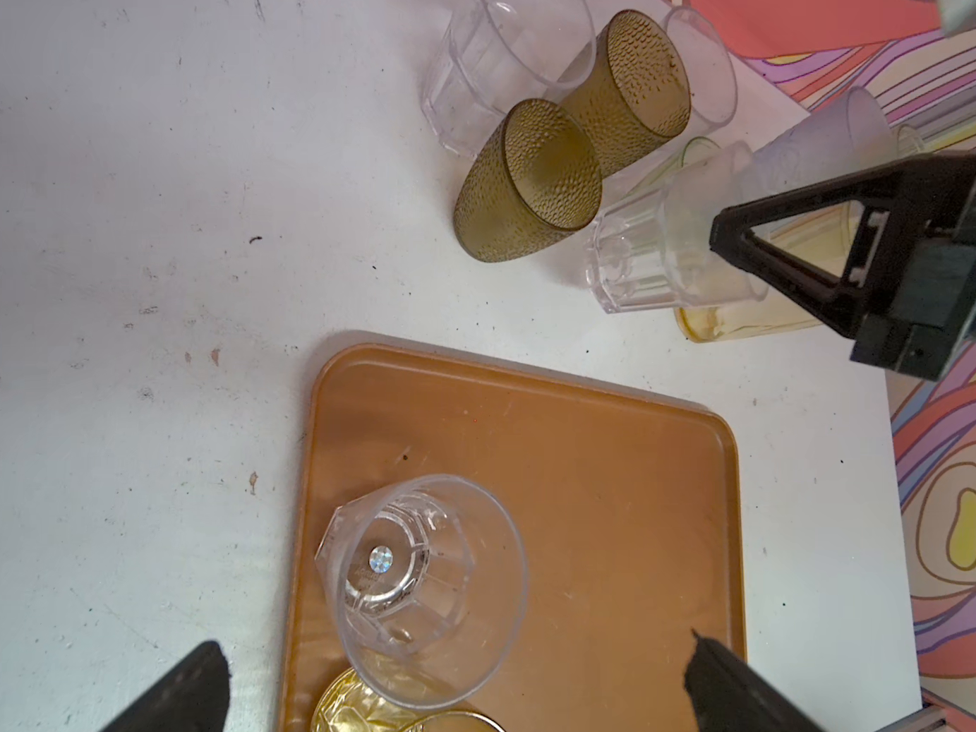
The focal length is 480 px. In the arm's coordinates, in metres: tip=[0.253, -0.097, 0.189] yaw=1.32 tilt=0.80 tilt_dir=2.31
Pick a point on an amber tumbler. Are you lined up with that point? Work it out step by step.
Amber tumbler: pixel (531, 192)
Spot straight below the gripper: (281, 563)
Offset right in the picture ≈ 0.106 m
Offset up in the picture ≈ 0.185 m
Picture right, in the arm's axes = (cos(yaw), sin(yaw)) = (cos(1.32), sin(1.32)) = (0.248, 0.969)
Picture up, in the arm's axes = (-sin(yaw), cos(yaw)) = (-0.969, 0.248)
Move = offset right × picture right + offset up × picture up = 0.106 × (0.248, 0.969) + 0.185 × (-0.969, 0.248) = (-0.153, 0.149) m
New position = tip + move = (0.253, -0.097) + (-0.153, 0.149) = (0.100, 0.052) m
Length of the move = √((-0.153)² + 0.149²) = 0.214 m
Lined up (within 0.02 m)? 0.214 ≥ 0.02, so no
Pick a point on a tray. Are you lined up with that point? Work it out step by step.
Tray: pixel (611, 471)
Spot straight below the gripper: (281, 563)
Offset right in the picture ≈ 0.239 m
Offset up in the picture ≈ 0.048 m
Picture right, in the arm's axes = (cos(yaw), sin(yaw)) = (cos(1.32), sin(1.32)) = (0.248, 0.969)
Picture up, in the arm's axes = (-sin(yaw), cos(yaw)) = (-0.969, 0.248)
Move = offset right × picture right + offset up × picture up = 0.239 × (0.248, 0.969) + 0.048 × (-0.969, 0.248) = (0.013, 0.243) m
New position = tip + move = (0.253, -0.097) + (0.013, 0.243) = (0.266, 0.146) m
Length of the move = √(0.013² + 0.243²) = 0.243 m
Lined up (within 0.02 m)? 0.243 ≥ 0.02, so no
